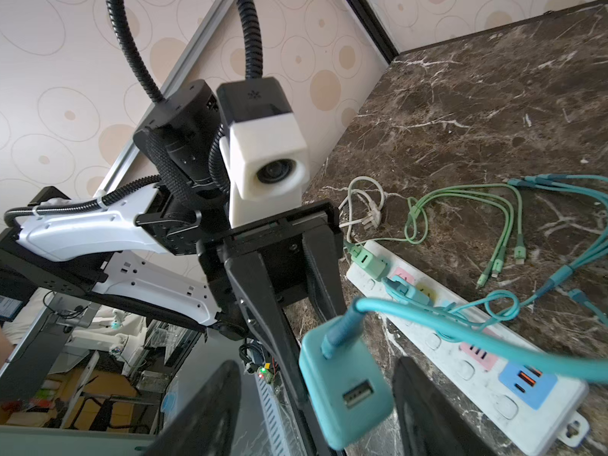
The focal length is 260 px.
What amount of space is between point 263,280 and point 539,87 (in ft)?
1.622

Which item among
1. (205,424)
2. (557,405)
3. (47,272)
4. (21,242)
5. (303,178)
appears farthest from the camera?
(47,272)

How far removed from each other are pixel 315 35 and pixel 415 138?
0.427 metres

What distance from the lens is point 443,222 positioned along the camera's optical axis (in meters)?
0.391

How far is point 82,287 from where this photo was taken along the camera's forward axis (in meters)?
0.369

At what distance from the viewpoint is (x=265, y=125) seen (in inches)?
4.37

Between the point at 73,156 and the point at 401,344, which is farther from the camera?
the point at 73,156

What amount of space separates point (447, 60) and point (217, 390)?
2.334ft

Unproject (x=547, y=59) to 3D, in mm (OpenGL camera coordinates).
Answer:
(382, 247, -379)

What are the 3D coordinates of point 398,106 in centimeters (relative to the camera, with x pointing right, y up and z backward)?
(23.5, 27.9, -61.9)

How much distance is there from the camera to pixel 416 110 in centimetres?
56.0

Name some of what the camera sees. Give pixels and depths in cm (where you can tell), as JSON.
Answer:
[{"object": "white power strip", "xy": [465, 375], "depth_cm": 26.3}, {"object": "mint green plug", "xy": [369, 262], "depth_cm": 36.8}, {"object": "thick white cord", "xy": [376, 217]}]

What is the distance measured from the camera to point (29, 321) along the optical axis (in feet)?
2.570

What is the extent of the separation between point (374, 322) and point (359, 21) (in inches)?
30.46

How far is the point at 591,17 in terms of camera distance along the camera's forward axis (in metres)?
0.355

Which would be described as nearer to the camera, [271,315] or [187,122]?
[271,315]

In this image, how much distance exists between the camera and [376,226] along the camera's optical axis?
1.570 ft

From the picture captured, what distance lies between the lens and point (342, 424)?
0.301 feet
